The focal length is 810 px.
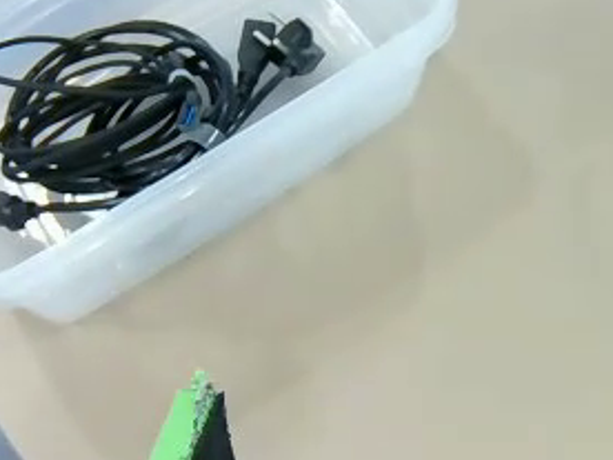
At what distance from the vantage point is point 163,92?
20.16 inches

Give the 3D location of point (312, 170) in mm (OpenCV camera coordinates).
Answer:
(3, -38, 518)

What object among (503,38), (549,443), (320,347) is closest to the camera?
(549,443)

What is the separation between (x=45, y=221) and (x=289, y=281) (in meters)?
0.167

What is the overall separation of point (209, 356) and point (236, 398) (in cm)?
3.1

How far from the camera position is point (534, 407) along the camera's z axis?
45.9cm

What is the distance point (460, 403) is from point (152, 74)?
11.25 inches

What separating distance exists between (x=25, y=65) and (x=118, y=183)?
142mm

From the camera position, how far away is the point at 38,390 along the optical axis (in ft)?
1.582

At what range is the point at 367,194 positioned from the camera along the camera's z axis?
523mm

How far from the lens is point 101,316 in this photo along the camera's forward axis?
500mm

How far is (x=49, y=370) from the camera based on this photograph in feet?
1.598

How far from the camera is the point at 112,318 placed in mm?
498

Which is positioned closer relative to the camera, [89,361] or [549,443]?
[549,443]

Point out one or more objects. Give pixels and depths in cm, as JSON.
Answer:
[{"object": "plug", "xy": [280, 45], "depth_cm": 51.4}]

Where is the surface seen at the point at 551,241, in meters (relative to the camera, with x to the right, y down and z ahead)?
(0.157, 0.008, 0.502)

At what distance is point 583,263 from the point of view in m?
0.494

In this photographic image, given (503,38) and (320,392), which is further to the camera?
(503,38)
